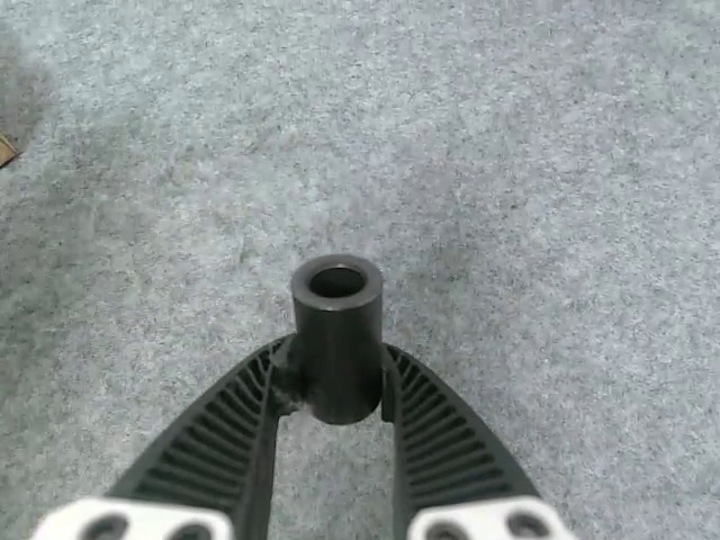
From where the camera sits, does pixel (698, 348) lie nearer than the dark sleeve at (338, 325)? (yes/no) No.
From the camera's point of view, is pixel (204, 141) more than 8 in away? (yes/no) Yes.
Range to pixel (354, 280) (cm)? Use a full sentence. Pixel (354, 280) appears at a camera distance of 12.1 cm.
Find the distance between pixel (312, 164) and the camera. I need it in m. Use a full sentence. Pixel (312, 164) has a depth from the camera of 0.292 m.
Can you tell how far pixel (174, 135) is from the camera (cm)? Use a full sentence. Pixel (174, 135) sits 30.1 cm from the camera.
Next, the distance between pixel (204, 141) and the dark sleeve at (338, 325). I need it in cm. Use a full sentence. Going straight from pixel (204, 141) to the dark sleeve at (338, 325) covers 22.9 cm.
